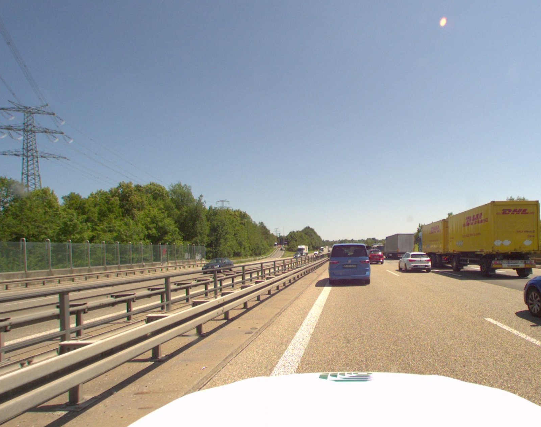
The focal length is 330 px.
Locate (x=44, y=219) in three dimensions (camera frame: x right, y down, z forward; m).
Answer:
(-29.89, 1.20, 52.77)

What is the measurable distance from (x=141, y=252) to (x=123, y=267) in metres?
3.73

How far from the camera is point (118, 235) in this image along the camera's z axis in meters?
46.6

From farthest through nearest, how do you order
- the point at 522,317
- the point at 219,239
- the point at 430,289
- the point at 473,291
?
the point at 219,239 > the point at 430,289 > the point at 473,291 > the point at 522,317

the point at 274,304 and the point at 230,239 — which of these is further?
the point at 230,239

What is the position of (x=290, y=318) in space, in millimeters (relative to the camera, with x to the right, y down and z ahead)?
(478, 2409, 7454)

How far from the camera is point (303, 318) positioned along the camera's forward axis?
24.1 feet

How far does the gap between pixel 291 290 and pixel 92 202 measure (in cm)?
6901

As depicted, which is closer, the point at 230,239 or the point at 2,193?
the point at 2,193

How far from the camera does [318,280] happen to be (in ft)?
55.8

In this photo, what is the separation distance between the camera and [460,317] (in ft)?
21.1

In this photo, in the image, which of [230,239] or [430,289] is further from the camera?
[230,239]

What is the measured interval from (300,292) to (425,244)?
22.4 m

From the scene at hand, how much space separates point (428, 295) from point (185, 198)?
53581mm

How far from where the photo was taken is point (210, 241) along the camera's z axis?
227ft

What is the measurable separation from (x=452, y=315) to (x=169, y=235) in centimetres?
5021

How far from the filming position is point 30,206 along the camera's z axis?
2226 inches

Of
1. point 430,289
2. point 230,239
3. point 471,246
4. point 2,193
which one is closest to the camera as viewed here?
point 430,289

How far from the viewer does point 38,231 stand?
54758 mm

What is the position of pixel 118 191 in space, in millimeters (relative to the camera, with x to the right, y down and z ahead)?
(-25598, -3318, 65271)

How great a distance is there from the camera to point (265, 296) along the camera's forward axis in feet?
35.4

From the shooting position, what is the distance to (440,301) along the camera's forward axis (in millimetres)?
8674

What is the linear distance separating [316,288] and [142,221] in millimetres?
46596
